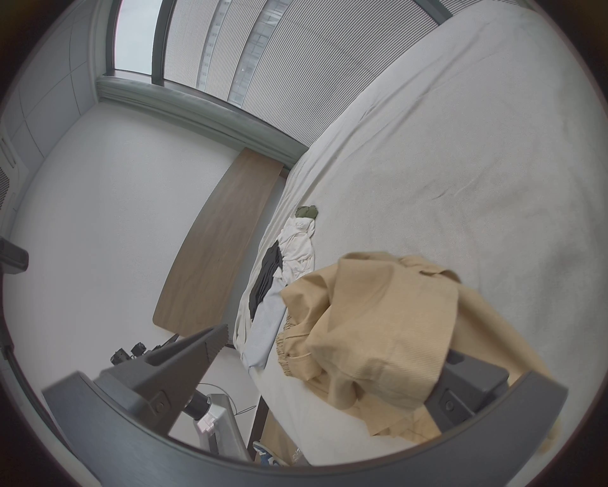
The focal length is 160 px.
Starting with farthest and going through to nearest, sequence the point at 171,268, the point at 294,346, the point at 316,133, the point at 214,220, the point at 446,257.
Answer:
the point at 316,133
the point at 214,220
the point at 171,268
the point at 294,346
the point at 446,257

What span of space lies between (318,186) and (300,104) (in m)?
0.88

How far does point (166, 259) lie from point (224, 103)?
4.201ft

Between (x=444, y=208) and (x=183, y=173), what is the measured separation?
57.56 inches

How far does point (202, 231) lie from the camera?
0.95 m

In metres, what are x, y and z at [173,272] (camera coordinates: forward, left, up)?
(0.812, 0.772, -0.168)

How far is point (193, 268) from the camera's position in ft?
2.85

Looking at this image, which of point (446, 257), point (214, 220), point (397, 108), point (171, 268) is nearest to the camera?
point (446, 257)

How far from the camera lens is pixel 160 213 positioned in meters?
0.87

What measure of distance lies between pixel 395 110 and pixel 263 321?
2.457 feet

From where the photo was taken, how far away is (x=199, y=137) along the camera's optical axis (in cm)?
114.5

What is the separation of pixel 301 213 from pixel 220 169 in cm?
104.2

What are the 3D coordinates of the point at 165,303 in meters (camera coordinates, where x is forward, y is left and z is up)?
(0.741, 0.795, -0.345)

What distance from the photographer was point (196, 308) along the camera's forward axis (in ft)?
2.67

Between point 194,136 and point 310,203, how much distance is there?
53.95 inches

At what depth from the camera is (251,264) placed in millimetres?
1046

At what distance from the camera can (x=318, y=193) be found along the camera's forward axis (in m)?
0.58

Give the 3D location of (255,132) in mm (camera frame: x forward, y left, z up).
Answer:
(1103, 375, 867)

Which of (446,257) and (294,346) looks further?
(294,346)

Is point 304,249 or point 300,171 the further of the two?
point 300,171

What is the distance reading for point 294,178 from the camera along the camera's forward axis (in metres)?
1.09

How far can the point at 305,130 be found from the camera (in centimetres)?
116.2

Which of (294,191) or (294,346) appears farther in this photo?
(294,191)
